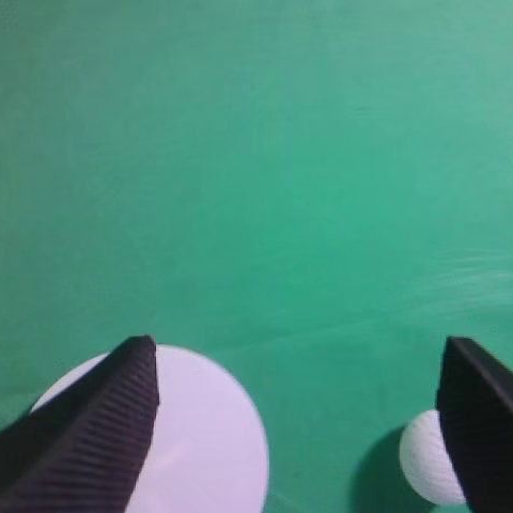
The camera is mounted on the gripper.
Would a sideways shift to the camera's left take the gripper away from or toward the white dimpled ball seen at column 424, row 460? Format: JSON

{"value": "away from"}

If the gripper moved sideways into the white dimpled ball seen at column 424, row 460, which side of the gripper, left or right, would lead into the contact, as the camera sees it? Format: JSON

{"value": "right"}

